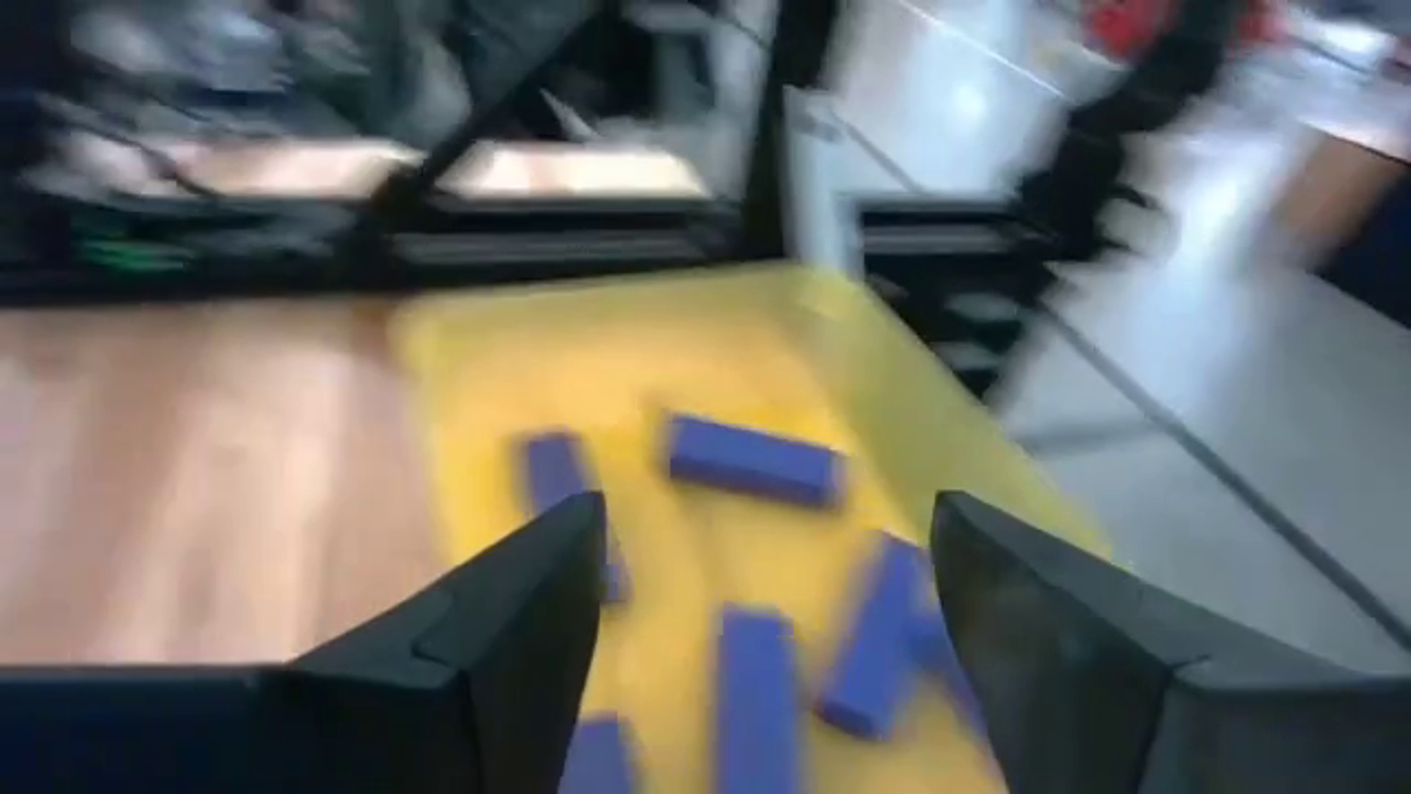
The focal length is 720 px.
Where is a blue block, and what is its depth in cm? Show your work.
Pixel: (757, 687)
Edges: (717, 700), (799, 700)
Apparent size = 799 − 717 = 82 px
Real size ≈ 2.6 cm
Depth = focal length × real size / apparent size = 720 × 2.6 / 82 = 22.8 cm
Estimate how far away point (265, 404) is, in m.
0.300
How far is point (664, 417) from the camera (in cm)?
32.9
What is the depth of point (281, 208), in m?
0.366
